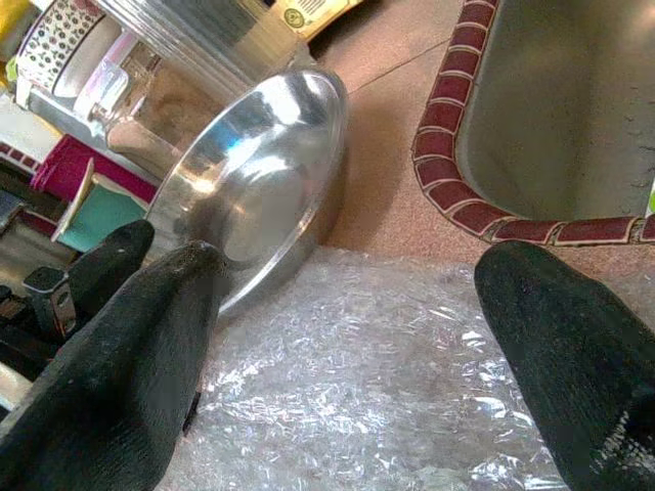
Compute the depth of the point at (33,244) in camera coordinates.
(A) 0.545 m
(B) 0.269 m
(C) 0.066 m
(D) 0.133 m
A
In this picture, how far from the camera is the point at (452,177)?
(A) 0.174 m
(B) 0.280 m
A
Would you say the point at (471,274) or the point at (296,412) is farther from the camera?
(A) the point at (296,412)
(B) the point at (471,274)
A
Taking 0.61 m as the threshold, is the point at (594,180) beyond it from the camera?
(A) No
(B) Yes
A
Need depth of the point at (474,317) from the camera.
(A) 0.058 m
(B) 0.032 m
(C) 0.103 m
C
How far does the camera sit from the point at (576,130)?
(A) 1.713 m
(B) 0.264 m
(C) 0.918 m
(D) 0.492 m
B
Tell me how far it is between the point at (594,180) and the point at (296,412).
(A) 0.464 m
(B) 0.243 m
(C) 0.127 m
B
